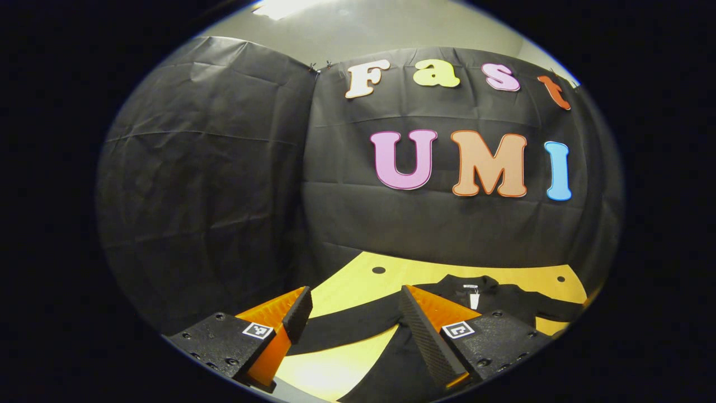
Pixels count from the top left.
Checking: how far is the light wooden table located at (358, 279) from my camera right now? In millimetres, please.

Maybe 548 mm.

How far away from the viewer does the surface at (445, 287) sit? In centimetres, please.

That's 44.0 cm.

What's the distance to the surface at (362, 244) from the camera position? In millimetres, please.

845 mm.

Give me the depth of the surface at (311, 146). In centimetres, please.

I'd estimate 94.7 cm.

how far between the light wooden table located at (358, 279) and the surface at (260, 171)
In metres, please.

Roughly 0.642 m.

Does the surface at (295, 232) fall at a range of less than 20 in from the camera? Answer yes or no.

No

